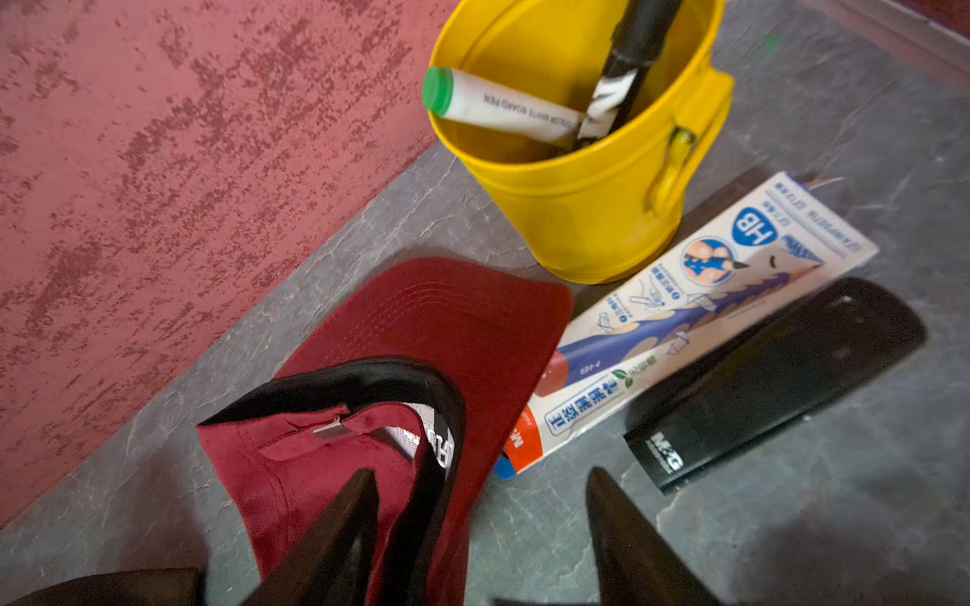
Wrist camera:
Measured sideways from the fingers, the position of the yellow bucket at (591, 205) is 0.039 m right.
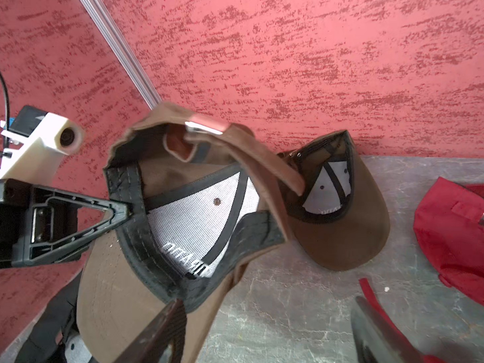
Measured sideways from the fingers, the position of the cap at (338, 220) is 0.122 m right.
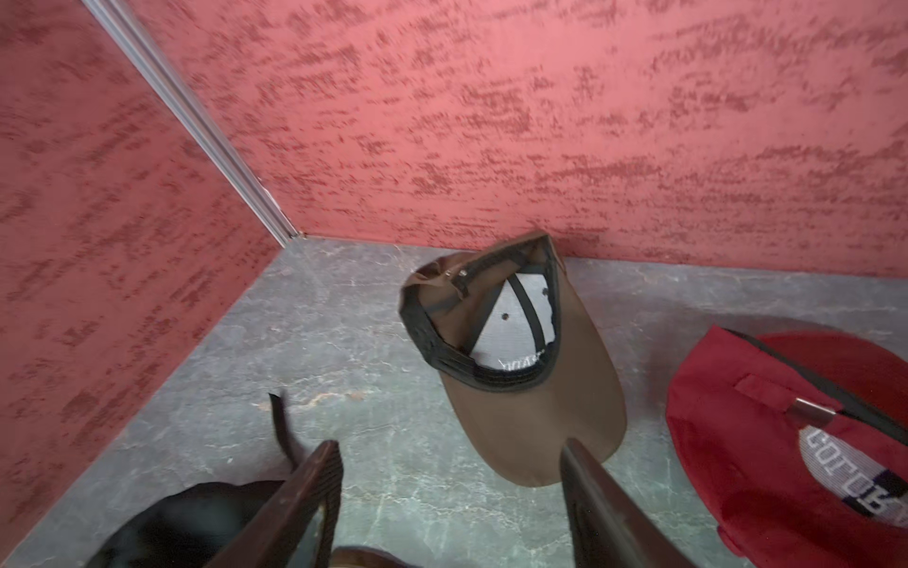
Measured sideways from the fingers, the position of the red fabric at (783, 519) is 0.224 m right.
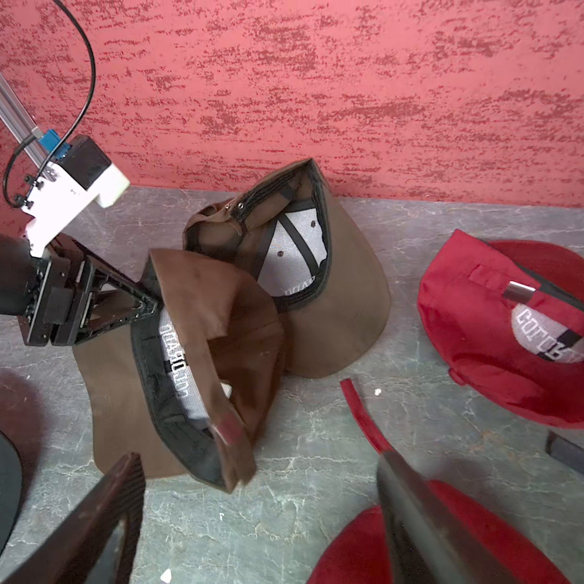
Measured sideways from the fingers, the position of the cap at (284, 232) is 0.034 m right.
